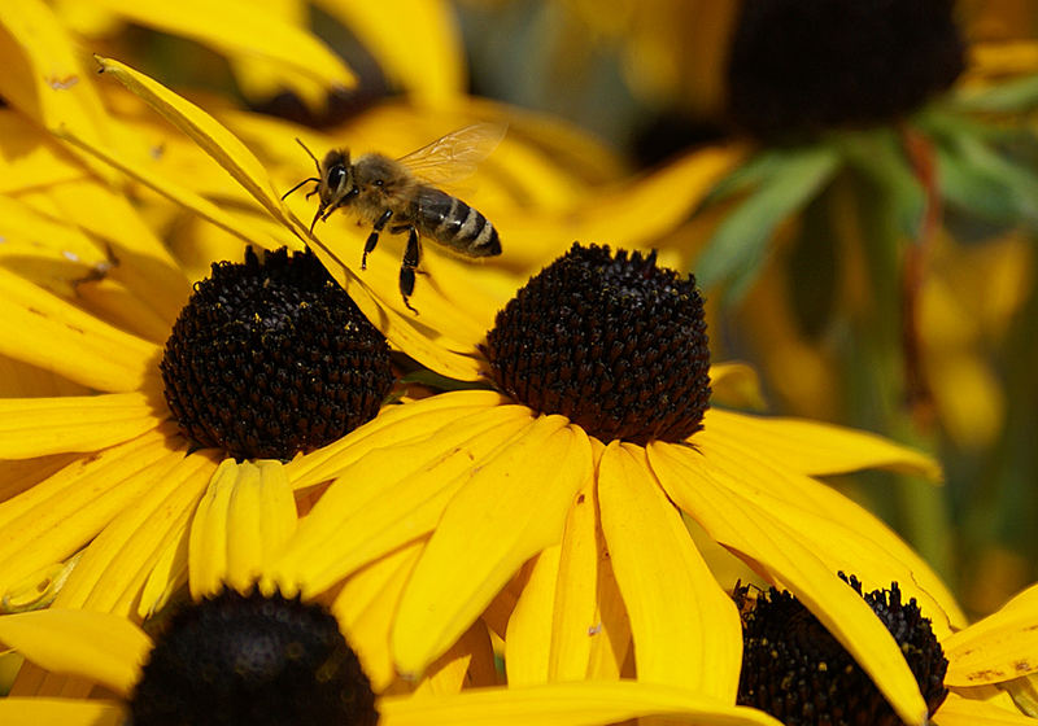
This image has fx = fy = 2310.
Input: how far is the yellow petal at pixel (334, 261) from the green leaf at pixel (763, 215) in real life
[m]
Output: 0.059 m
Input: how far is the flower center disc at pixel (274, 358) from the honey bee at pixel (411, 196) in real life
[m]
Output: 0.027 m
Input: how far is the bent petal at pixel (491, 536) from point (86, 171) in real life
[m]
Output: 0.047 m
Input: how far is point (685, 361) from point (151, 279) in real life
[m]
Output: 0.036 m
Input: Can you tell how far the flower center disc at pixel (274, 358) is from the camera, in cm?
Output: Roughly 13.8 cm from the viewpoint.
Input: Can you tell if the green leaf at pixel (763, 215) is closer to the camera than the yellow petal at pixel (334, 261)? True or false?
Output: false
